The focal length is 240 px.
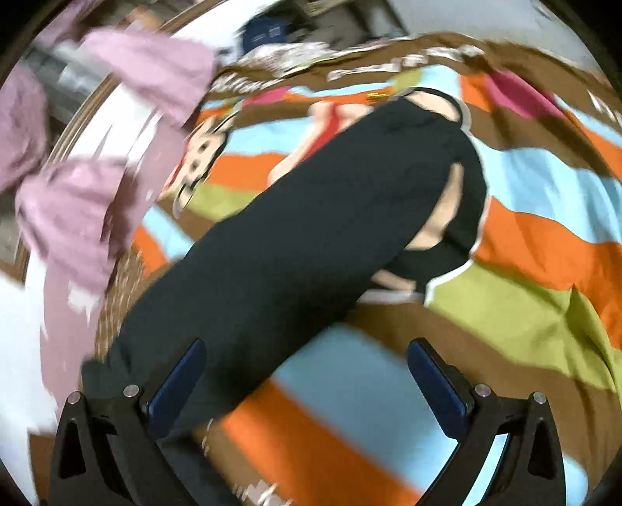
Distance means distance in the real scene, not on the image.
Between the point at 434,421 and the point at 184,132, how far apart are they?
43.72 inches

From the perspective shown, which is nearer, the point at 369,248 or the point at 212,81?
the point at 369,248

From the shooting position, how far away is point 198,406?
0.175 metres

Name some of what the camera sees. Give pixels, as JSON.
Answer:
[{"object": "cuff", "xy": [433, 116]}]

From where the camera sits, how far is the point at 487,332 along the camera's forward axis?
0.137 m

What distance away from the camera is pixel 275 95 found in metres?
0.457

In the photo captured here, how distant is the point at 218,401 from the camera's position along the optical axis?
0.582 feet

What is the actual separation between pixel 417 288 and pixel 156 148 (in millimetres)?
1013

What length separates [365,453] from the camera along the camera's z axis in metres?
0.117

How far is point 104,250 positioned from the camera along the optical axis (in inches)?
23.78

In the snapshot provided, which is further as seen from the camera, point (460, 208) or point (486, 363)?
point (460, 208)

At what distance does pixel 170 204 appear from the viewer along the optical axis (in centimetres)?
60.5

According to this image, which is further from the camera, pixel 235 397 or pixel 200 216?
pixel 200 216

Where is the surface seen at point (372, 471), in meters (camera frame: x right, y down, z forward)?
(0.042, 0.127, 0.108)

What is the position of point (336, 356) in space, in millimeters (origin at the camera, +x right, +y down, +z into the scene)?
(22, 62, 165)

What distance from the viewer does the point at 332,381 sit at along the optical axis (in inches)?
6.11

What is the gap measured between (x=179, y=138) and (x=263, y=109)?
1.836 ft

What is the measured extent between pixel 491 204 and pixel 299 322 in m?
0.219
